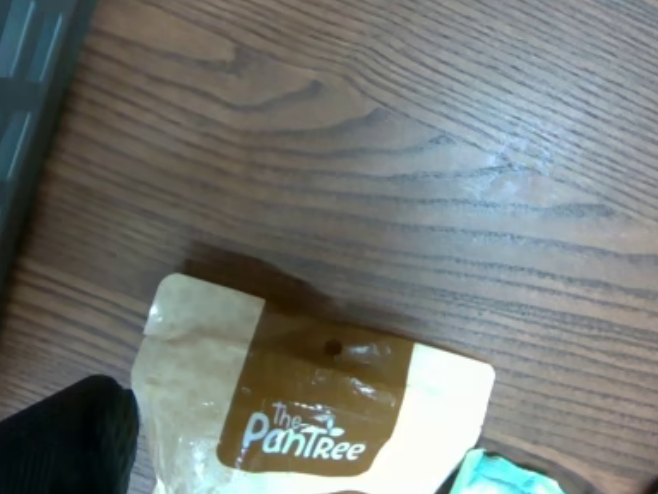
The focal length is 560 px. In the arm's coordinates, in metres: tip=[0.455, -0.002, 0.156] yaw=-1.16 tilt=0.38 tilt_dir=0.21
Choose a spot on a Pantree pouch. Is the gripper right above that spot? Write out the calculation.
Pantree pouch: pixel (312, 415)
Going straight down, the gripper lands at: (363, 257)
Gap right in the picture: about -0.022 m
Gap up in the picture: about -0.060 m
Picture right, in the arm's axes = (cos(yaw), sin(yaw)) = (cos(-1.16), sin(-1.16)) = (0.399, -0.917)
Picture up, in the arm's axes = (-sin(yaw), cos(yaw)) = (0.917, 0.399)
Move = gap right * picture right + gap up * picture up = -0.022 * (0.399, -0.917) + (-0.060) * (0.917, 0.399) = (-0.064, -0.004) m
New position = tip + move = (0.455, -0.002) + (-0.064, -0.004) = (0.391, -0.006) m
Length of the move = sqrt((-0.064)^2 + (-0.004)^2) = 0.064 m
Lined up (within 0.02 m)? 0.064 >= 0.02, so no
